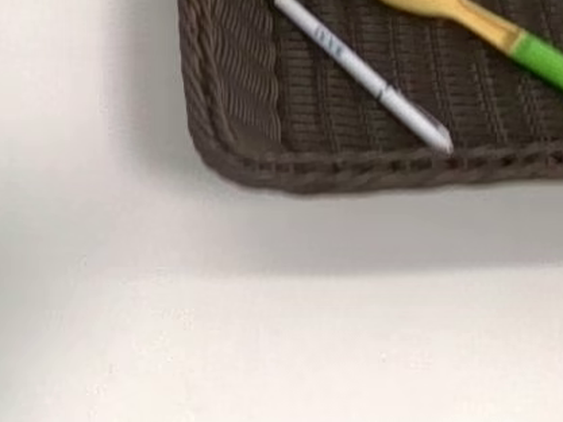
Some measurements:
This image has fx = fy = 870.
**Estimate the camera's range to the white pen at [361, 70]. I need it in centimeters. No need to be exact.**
47 cm

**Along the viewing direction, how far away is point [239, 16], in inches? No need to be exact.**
17 in

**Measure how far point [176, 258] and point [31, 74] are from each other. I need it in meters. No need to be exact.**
0.15 m

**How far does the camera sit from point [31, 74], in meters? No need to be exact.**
0.51 m

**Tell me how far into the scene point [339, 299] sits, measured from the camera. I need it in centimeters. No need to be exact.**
45 cm

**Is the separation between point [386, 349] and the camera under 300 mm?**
no

